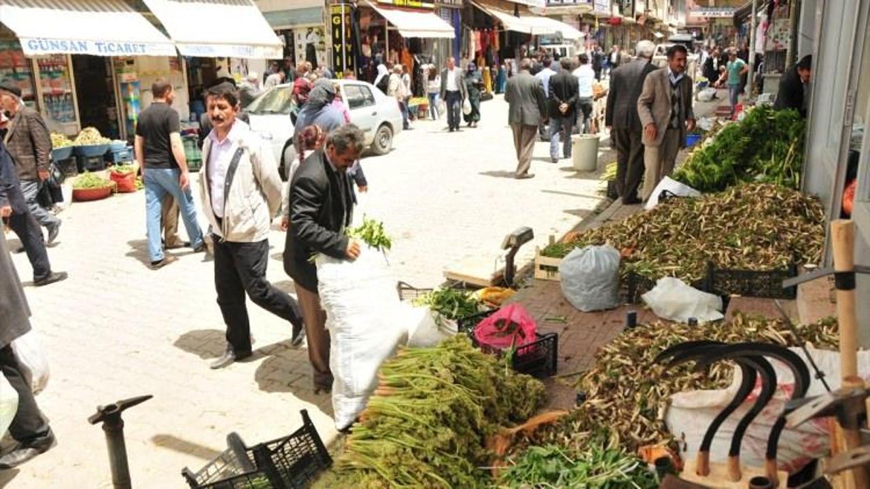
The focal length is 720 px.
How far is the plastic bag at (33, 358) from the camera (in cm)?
437.1
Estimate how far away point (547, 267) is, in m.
6.773
